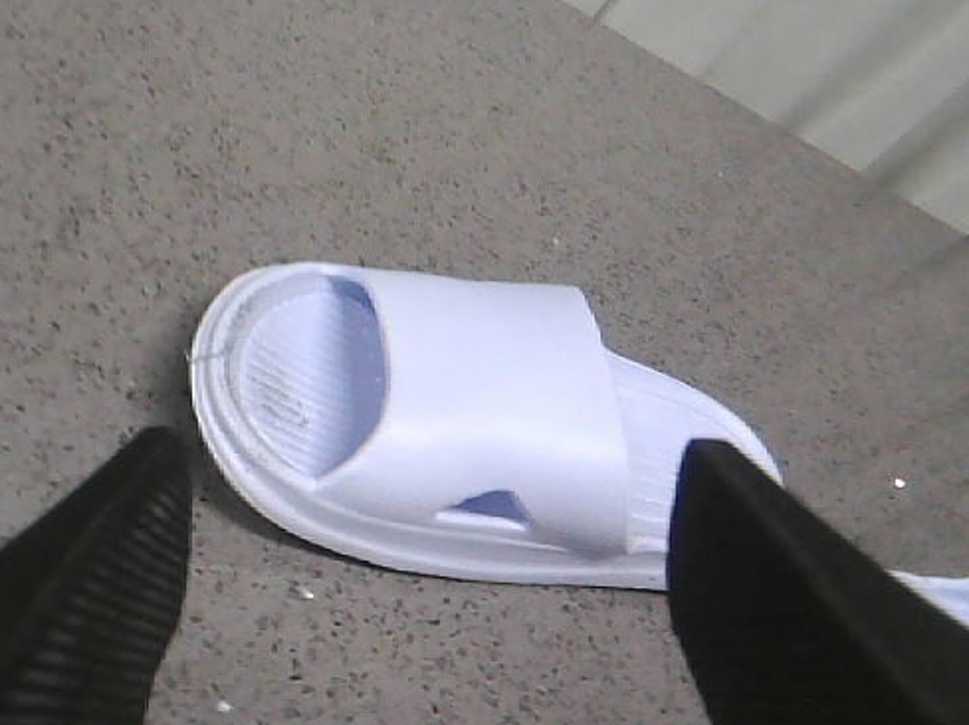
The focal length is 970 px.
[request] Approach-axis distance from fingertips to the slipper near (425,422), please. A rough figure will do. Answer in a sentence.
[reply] Moving straight along its axis, the tool tip reaches the level of the slipper near (425,422) after 14 cm.
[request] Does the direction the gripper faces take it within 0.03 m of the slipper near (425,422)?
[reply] Nope
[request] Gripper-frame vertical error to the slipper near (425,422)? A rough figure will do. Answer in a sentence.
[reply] The up/down move of the end effector in its own frame that lines it up with the slipper near (425,422) is 7 cm down.
